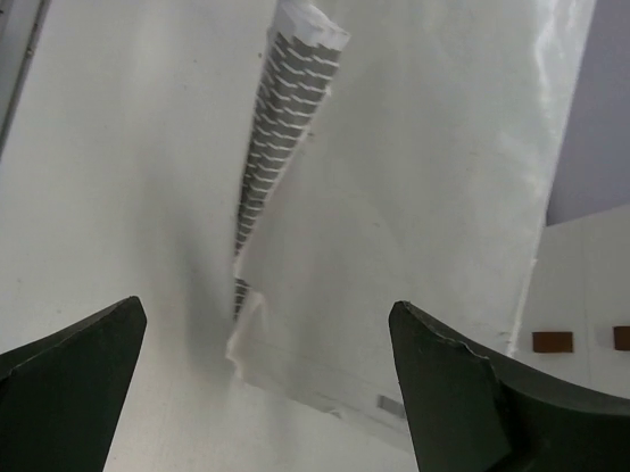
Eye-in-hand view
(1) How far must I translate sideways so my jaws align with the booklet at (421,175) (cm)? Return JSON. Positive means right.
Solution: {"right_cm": 7.2}
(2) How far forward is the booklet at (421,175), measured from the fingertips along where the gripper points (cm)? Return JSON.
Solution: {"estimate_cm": 8.8}
